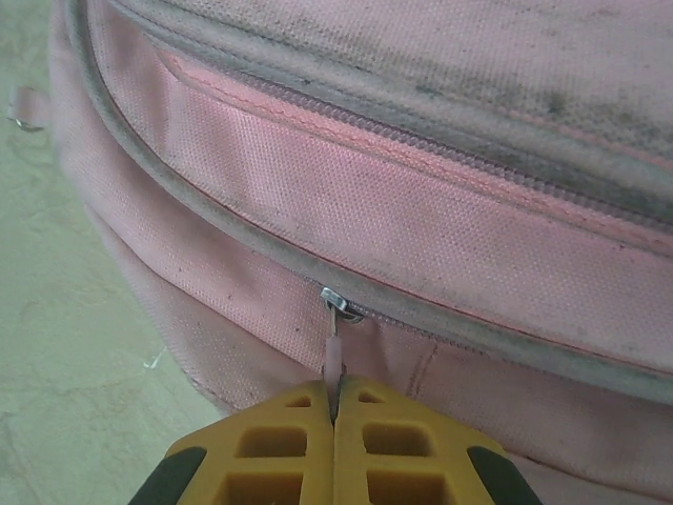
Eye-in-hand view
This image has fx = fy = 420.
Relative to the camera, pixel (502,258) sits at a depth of 3 in.
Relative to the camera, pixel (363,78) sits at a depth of 3 in.
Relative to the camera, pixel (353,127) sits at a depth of 3 in.
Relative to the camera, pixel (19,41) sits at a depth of 9 in.
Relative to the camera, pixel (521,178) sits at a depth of 3 in.
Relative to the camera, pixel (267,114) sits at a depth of 4 in.
